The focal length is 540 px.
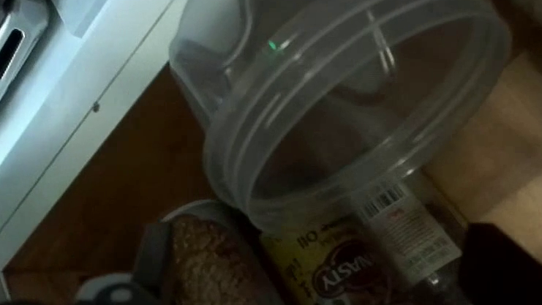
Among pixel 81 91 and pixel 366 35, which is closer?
pixel 366 35

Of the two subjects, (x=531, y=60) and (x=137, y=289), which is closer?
(x=137, y=289)

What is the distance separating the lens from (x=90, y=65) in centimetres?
25.1

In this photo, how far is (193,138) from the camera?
0.276 meters

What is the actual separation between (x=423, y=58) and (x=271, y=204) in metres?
0.080

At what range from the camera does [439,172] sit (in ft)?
1.416

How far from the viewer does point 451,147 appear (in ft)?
1.407

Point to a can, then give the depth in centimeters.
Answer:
(217, 277), 30.4 centimeters

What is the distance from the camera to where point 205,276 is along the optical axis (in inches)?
11.89

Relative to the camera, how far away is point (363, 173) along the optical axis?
0.242 m

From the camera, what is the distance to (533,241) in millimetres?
401

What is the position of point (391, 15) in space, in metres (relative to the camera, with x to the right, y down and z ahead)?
(0.038, -0.043, 0.180)

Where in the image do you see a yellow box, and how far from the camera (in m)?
(320, 269), 0.324 m

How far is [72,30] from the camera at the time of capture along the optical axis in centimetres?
75.6

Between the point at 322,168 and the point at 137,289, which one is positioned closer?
the point at 137,289

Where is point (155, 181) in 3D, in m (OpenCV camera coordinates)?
(-0.063, 0.016, 0.288)

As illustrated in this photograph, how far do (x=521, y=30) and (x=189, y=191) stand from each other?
24.9 cm

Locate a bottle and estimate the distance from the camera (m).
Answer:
(415, 234), 0.354 m

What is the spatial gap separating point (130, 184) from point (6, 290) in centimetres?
8.5

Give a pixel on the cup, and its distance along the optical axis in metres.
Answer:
(328, 88), 0.181 metres

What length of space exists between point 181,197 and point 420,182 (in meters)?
0.182
